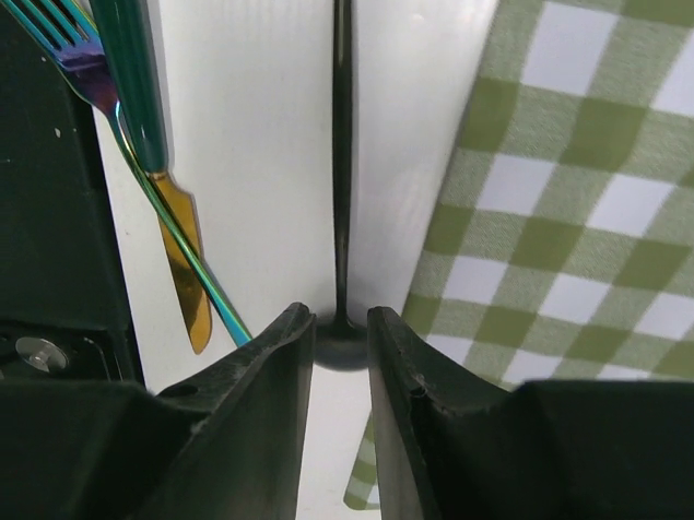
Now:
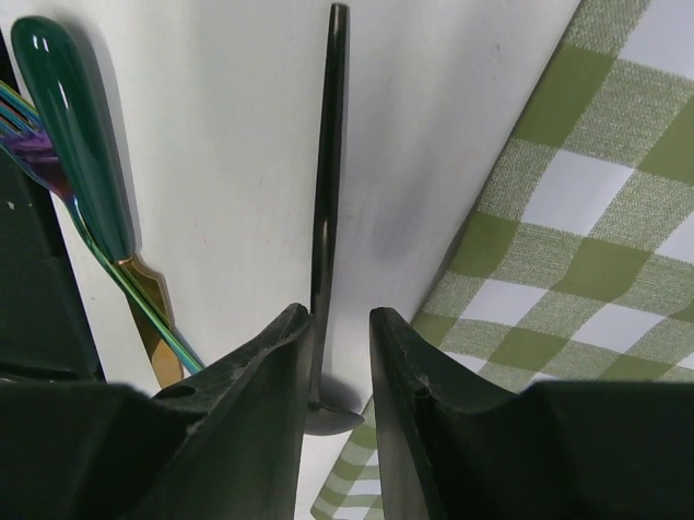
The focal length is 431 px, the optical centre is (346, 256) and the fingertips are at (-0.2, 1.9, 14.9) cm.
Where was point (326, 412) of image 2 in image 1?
[350, 344]
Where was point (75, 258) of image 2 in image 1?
[113, 186]
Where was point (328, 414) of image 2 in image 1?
[352, 346]
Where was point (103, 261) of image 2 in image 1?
[139, 174]
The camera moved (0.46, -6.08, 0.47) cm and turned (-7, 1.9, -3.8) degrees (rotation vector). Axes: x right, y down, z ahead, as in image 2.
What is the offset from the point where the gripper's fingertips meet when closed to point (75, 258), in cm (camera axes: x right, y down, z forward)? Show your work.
Match in image 1: (113, 186)
Lens distortion: small
With the camera's turn undone = (113, 186) rotated by (7, -1.9, 3.8) degrees = (94, 112)
Disparity in y = 112 - 258 = -146 px
Pixels from centre = 112 - 256 = -144 px
Depth = (focal length · move down - pixels from centre · move ahead) / disparity = (431 · (-6.08) - (-144) · 0.47) / (-146) = (-2620.48 - (-67.68)) / (-146) = -2552.8 / (-146) = 17.5 cm
Right of the camera = (x - centre x) · depth / focal length = (75 - 346) · 17.5 / 431 = -11.0 cm
Down from the camera = (y - centre y) · depth / focal length = (258 - 256) · 17.5 / 431 = 0.1 cm
From the fingertips = (right, down, depth) - fingertips = (-11.0, 0.1, 17.5) - (-0.2, 1.9, 14.9) = (-10.8, -1.8, 2.6) cm
Between the fingers? no
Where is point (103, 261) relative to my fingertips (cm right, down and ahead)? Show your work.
Match in image 1: (139, 174)
Lens distortion: small
With the camera's turn undone = (139, 174) rotated by (7, -1.9, 3.8) degrees = (122, 101)
Disparity in y = 101 - 261 = -160 px
Pixels from centre = 101 - 256 = -155 px
Depth = (focal length · move down - pixels from centre · move ahead) / disparity = (431 · (-6.08) - (-155) · 0.47) / (-160) = (-2620.48 - (-72.85)) / (-160) = -2547.63 / (-160) = 15.9 cm
Right of the camera = (x - centre x) · depth / focal length = (103 - 346) · 15.9 / 431 = -9.0 cm
Down from the camera = (y - centre y) · depth / focal length = (261 - 256) · 15.9 / 431 = 0.2 cm
From the fingertips = (right, down, depth) - fingertips = (-9.0, 0.2, 15.9) - (-0.2, 1.9, 14.9) = (-8.8, -1.7, 1.0) cm
Between the fingers? no
